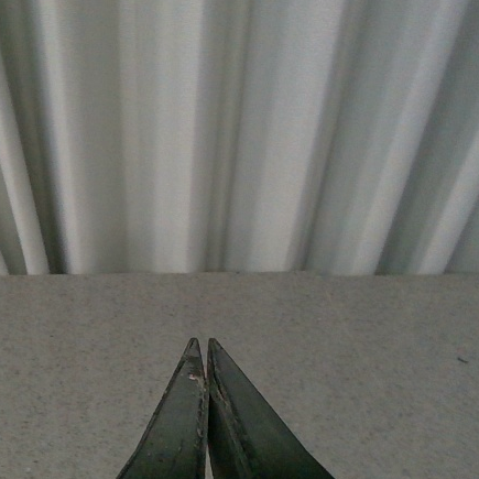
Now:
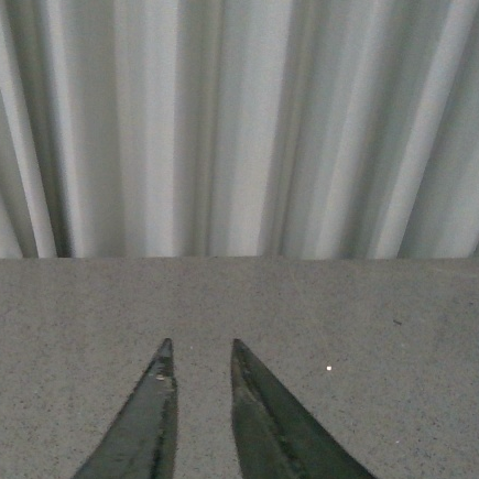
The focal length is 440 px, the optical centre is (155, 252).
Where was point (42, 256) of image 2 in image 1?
[31, 272]
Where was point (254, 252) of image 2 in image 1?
[282, 267]
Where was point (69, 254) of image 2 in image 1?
[64, 270]
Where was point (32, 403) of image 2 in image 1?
out of view
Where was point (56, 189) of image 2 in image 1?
[48, 194]
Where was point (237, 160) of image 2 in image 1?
[266, 160]
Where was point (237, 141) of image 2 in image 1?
[267, 137]
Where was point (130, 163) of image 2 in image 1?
[136, 162]
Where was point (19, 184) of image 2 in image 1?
[2, 188]
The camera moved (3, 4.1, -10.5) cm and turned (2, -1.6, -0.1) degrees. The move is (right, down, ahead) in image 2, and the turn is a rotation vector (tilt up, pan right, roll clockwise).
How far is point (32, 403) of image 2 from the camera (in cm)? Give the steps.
In image 1: out of view, so can't triangulate
Depth ≈ 43.5 cm
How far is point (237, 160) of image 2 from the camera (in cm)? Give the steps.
In image 1: (266, 160)
Lens distortion: small
Corrected for the turn = (266, 160) rotated by (-2, 1.6, 0.1) degrees = (279, 176)
Disparity in x = 279 − 237 = 42 px
Pixels from centre = 279 − 155 = 124 px
Depth = (focal length × move right − pixels from centre × move ahead) / disparity = (440 × 3 − 124 × (-10.5)) / 42 = (1320 − (-1302)) / 42 = 2622 / 42 = 62.4 cm
